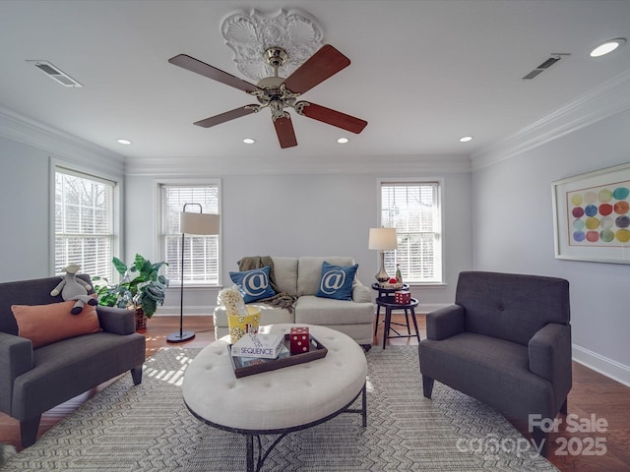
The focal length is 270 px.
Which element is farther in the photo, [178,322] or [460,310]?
[178,322]

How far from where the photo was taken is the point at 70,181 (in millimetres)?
3387

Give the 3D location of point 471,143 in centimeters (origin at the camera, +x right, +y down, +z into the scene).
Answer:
(210, -125, 359)

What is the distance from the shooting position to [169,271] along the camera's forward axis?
428 centimetres

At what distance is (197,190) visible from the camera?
4.29 metres

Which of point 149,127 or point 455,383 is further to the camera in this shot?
point 149,127

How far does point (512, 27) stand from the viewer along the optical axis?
1554mm

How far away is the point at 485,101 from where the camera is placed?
8.05 ft

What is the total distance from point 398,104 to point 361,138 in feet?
2.88

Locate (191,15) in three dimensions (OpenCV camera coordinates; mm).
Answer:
(-678, -1213, 1463)

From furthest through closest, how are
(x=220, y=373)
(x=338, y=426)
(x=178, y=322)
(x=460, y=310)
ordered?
1. (x=178, y=322)
2. (x=460, y=310)
3. (x=338, y=426)
4. (x=220, y=373)

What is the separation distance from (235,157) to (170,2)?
2773 mm

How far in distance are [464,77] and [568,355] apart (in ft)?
6.85

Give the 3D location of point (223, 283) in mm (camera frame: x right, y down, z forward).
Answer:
(-1439, 754, 4211)

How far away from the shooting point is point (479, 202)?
13.2ft

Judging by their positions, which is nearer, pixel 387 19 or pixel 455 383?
pixel 387 19

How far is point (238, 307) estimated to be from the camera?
6.30 ft

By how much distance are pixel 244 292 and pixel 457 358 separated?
223 cm

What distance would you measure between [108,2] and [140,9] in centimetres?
14

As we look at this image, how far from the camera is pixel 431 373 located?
1.95 m

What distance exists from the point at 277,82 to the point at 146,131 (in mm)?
2354

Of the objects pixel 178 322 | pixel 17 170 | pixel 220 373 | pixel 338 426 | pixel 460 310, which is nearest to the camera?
pixel 220 373

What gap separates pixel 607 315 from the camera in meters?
2.36
